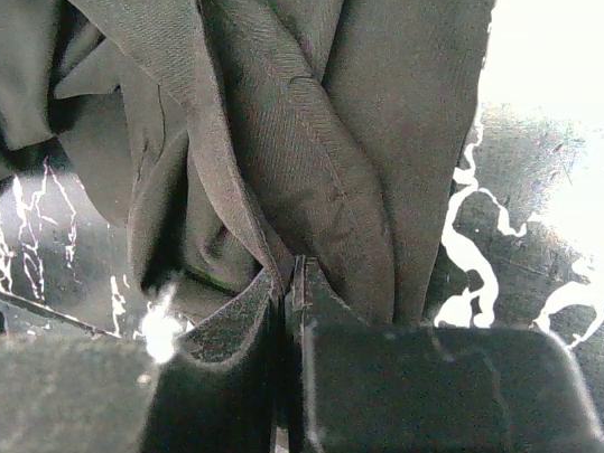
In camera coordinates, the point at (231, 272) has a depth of 20 centimeters.
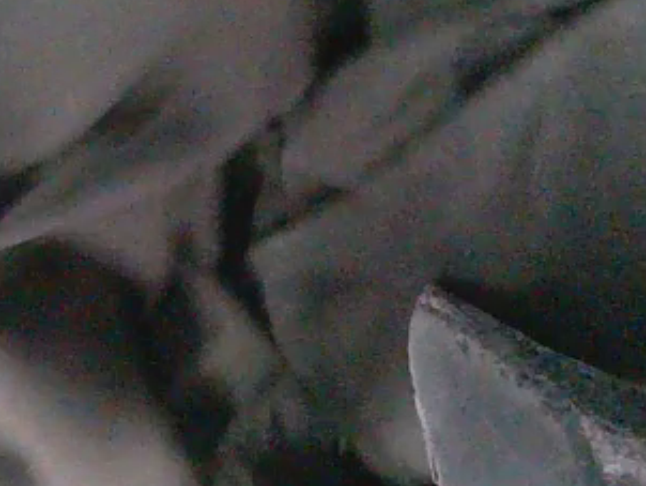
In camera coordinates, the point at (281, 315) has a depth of 17 centimeters.
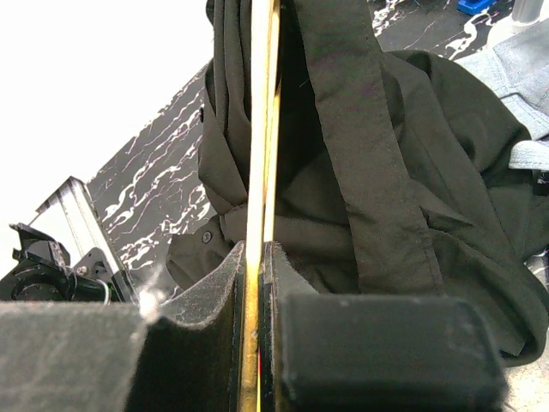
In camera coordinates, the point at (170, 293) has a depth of 42 centimeters.
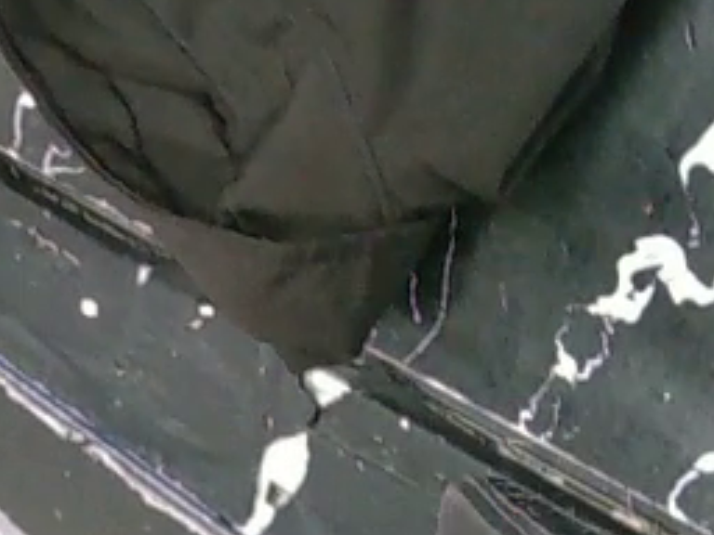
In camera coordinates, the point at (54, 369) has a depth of 37 centimeters.
